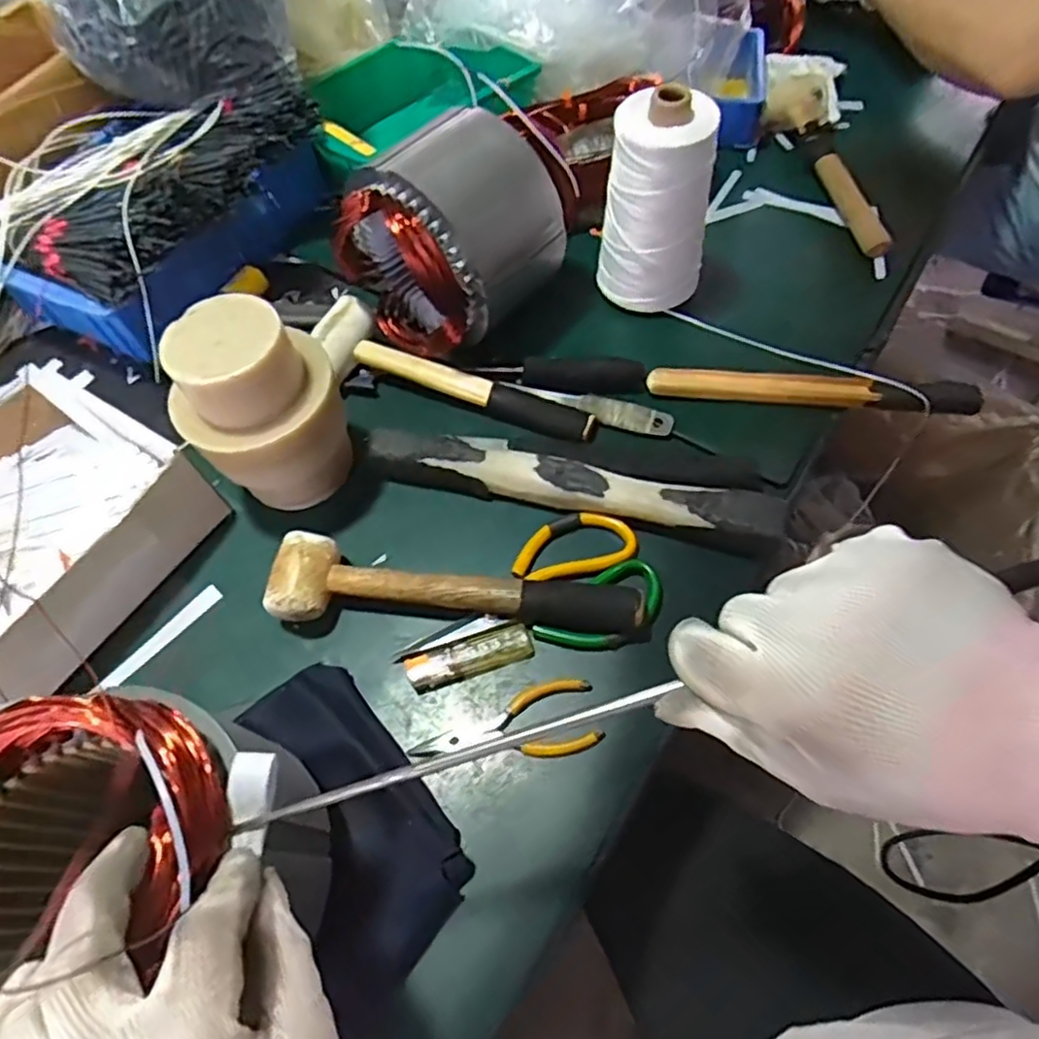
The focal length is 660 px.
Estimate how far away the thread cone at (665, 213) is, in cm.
55.0
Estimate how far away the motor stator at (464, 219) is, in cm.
55.3
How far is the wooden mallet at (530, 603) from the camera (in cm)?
46.0
